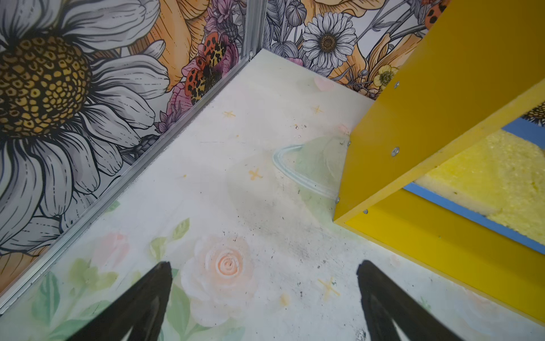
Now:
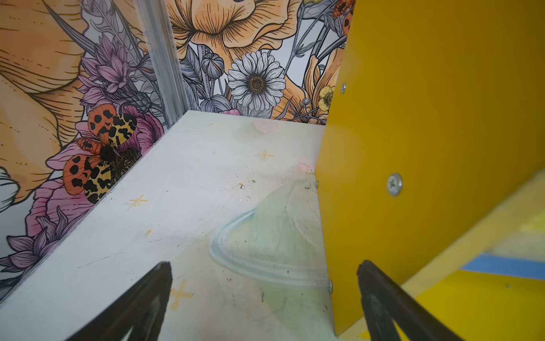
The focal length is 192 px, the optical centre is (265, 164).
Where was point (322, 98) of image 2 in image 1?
[379, 74]
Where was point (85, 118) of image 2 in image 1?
[203, 41]
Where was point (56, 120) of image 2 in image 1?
[191, 41]
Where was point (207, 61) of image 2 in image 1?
[292, 8]
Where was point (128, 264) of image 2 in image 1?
[227, 150]
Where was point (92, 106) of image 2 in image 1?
[208, 33]
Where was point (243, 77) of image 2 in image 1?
[319, 33]
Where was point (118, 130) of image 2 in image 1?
[215, 55]
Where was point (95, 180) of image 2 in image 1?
[197, 89]
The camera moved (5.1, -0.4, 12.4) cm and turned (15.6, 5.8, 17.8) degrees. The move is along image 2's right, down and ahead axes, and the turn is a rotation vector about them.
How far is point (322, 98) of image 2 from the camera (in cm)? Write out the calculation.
Same point in image 1: (379, 74)
Lens distortion: small, but non-square pixels can throw off triangulation
Depth by eye: about 41.9 cm
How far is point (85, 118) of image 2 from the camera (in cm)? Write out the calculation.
Same point in image 1: (203, 41)
Lens distortion: small, but non-square pixels can throw off triangulation
Depth by eye: about 27.4 cm
